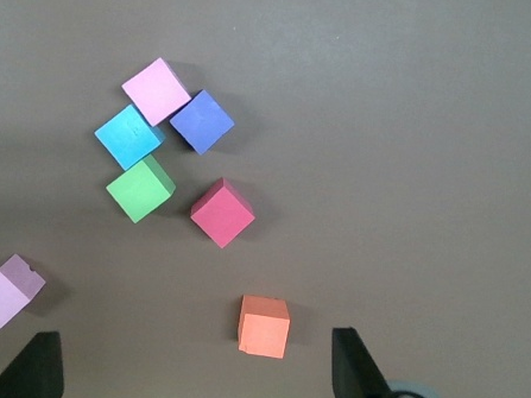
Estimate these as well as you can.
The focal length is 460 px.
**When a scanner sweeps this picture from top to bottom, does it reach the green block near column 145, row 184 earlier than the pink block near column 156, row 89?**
no

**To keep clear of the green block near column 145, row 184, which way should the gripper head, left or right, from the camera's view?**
right

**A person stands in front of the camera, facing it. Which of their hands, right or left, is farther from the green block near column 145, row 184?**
left

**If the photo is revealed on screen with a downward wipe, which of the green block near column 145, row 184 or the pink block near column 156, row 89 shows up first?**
the pink block

